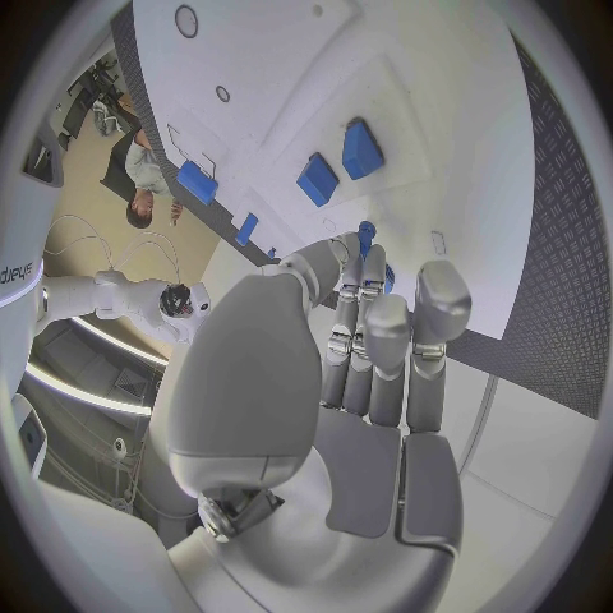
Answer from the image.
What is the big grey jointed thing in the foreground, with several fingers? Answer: It is a robotic hand.
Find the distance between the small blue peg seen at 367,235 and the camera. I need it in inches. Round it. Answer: ~4 in
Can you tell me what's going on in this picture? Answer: A grey robotic hand pinches a small blue object over a white table with other blue pieces on it, while a person sits in the background.
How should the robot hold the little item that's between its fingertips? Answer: With a gentle but steady fingertip pinch.
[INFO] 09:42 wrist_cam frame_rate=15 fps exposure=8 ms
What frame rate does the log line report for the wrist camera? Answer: 15 fps
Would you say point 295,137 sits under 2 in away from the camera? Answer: nope
